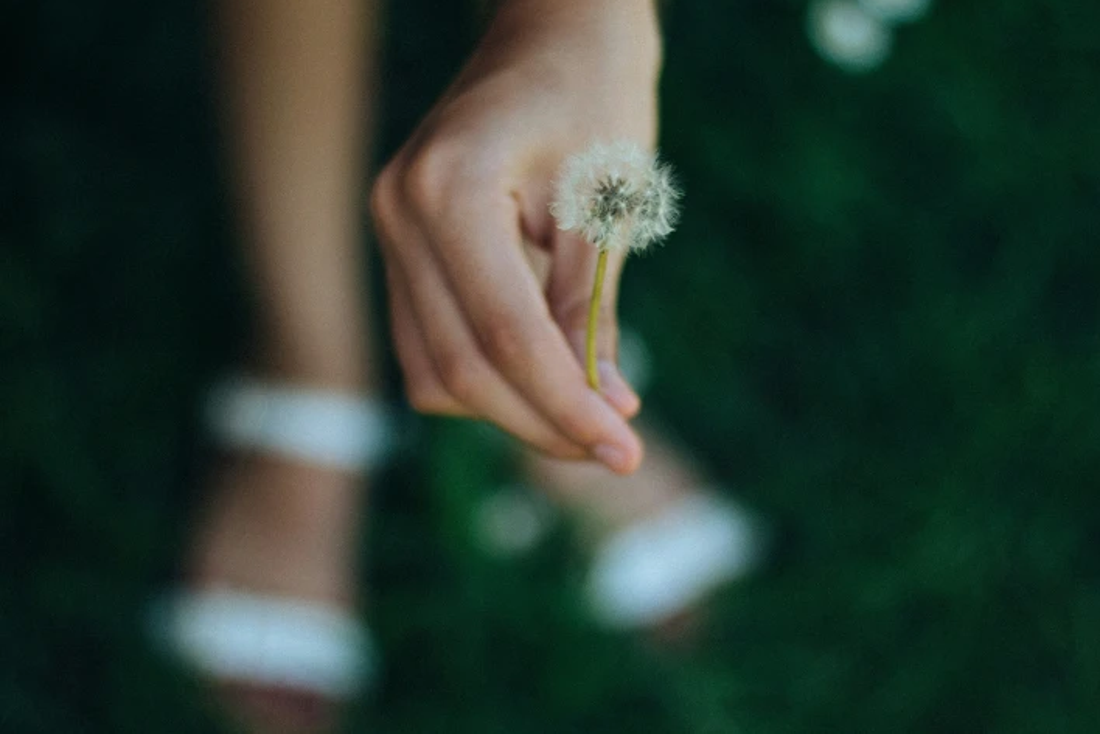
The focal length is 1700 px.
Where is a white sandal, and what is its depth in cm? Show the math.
Position in the image: (280, 619)
Edge pixels: (261, 685), (305, 389)
Size in pixels = sqrt((305 - 261)**2 + (685 - 389)**2) = 299 px
True size ~ 13.2 cm
Distance from the camera = focal length * true size / size in pixels = 1700 * 13.2 / 299 = 75.1 cm
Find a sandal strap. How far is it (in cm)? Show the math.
Position in the image: (269, 641)
Edge pixels: (156, 618), (373, 663)
Size in pixels = sqrt((373 - 156)**2 + (663 - 618)**2) = 222 px
True size ~ 9.8 cm
Distance from the camera = focal length * true size / size in pixels = 1700 * 9.8 / 222 = 75.0 cm
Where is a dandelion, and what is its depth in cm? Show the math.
Position in the image: (612, 210)
Edge pixels: (588, 381), (625, 142)
Size in pixels = sqrt((625 - 588)**2 + (381 - 142)**2) = 242 px
True size ~ 6.5 cm
Distance from the camera = focal length * true size / size in pixels = 1700 * 6.5 / 242 = 45.7 cm
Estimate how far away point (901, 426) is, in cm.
83.4
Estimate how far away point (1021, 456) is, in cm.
82.9
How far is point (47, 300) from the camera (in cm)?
80.8
